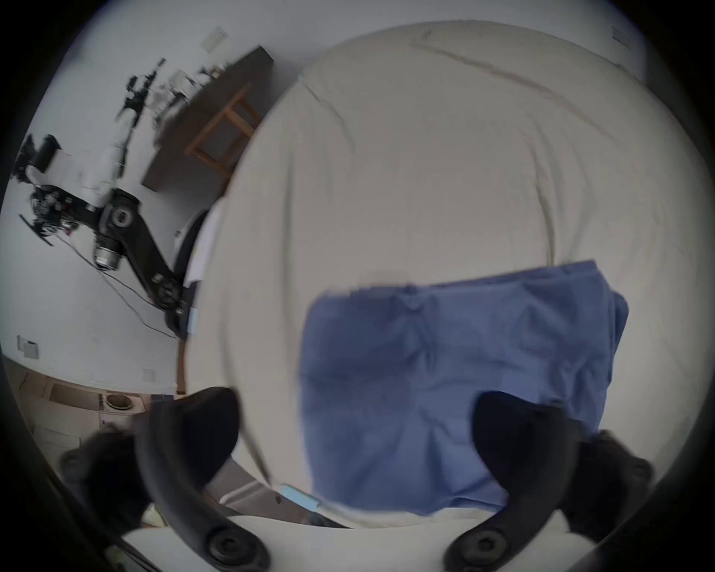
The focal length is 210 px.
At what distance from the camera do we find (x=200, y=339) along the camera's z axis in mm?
296

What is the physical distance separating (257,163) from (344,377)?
42.8 centimetres

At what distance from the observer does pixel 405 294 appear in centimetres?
17.3

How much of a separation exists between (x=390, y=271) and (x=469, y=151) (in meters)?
0.163

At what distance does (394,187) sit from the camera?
0.669ft

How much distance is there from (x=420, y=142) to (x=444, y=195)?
0.087 meters

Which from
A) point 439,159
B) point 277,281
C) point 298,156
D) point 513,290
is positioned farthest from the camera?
point 298,156

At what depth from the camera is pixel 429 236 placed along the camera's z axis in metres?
0.178

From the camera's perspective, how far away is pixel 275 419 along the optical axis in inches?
7.73

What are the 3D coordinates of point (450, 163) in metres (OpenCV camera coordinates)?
(0.097, -0.129, 0.184)

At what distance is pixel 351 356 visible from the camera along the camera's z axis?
0.568 feet

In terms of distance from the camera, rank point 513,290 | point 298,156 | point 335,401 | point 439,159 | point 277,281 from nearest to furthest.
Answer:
point 513,290, point 335,401, point 439,159, point 277,281, point 298,156

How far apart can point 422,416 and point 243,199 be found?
417 mm

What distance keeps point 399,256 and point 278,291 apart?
5.60 inches

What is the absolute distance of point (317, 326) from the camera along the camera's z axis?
0.193 m

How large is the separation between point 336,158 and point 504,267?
9.57 inches

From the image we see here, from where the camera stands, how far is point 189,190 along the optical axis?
111.2cm

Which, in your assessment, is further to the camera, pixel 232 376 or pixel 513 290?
pixel 232 376

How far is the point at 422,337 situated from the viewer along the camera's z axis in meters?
0.161

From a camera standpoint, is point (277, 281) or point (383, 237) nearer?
point (383, 237)

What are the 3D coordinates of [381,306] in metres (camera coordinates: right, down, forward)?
(0.020, 0.016, 0.175)

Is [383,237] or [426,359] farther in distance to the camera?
[383,237]

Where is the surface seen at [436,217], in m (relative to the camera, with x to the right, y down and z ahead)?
(0.071, -0.064, 0.179)
